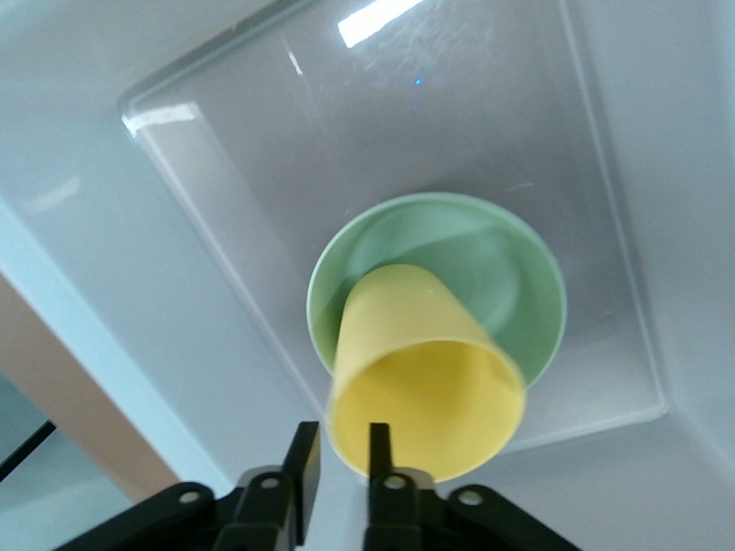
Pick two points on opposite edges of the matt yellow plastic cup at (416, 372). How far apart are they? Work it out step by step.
Physical size ≈ 7.8 cm
Opposite edges: (334, 364), (524, 383)
Apparent size = √((524 − 334)² + (383 − 364)²) = 191 px
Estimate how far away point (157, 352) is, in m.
0.218
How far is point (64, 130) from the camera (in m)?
0.202
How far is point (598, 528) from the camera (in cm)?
25.5
